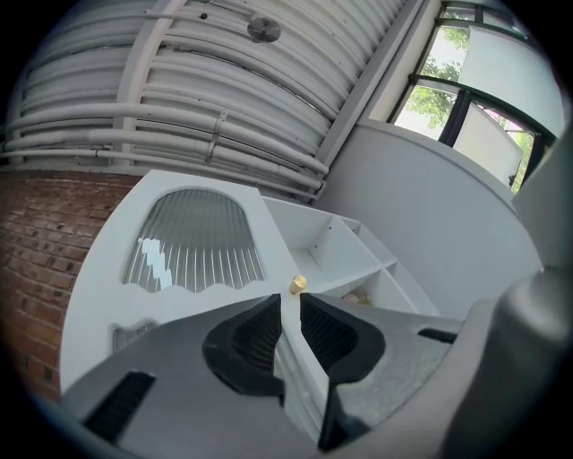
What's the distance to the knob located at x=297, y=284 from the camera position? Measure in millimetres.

169

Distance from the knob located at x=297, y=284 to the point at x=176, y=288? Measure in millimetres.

144

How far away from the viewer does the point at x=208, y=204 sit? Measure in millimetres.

254

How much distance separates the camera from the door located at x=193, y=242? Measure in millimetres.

176

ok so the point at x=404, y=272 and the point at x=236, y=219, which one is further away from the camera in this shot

point at x=404, y=272

